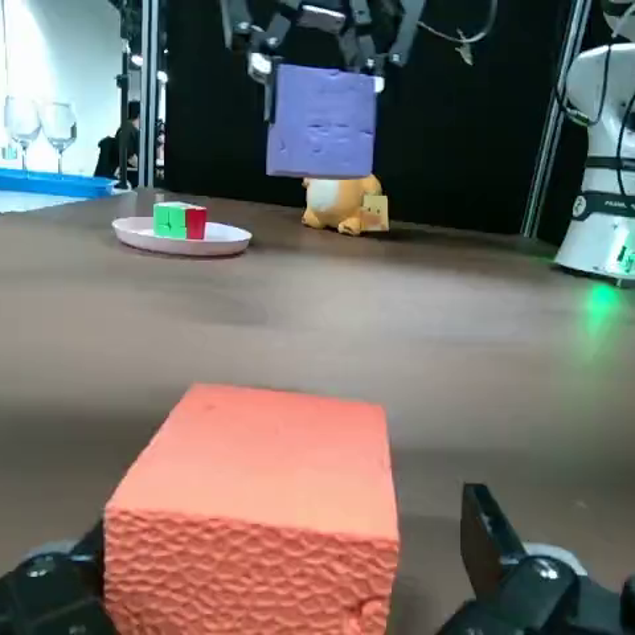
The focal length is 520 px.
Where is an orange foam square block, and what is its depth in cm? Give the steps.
Location: (252, 521)
Opposite edges: (105, 509), (396, 509)
Apparent size = 396 - 105 = 291 px
True size ≈ 6.0 cm
Depth = focal length · true size / apparent size = 520 · 6.0 / 291 = 10.7 cm
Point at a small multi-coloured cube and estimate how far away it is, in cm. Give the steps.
Location: (181, 221)
Opposite edges: (154, 220), (205, 220)
Apparent size = 205 - 154 = 51 px
True size ≈ 6.6 cm
Depth = focal length · true size / apparent size = 520 · 6.6 / 51 = 67.3 cm
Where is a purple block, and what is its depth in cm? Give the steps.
Location: (326, 106)
Opposite edges: (318, 176), (325, 69)
Apparent size = √((325 - 318)² + (176 - 69)²) = 107 px
True size ≈ 7.4 cm
Depth = focal length · true size / apparent size = 520 · 7.4 / 107 = 36.0 cm
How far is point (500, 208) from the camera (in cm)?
157.2
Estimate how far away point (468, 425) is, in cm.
29.3
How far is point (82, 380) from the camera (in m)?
0.284
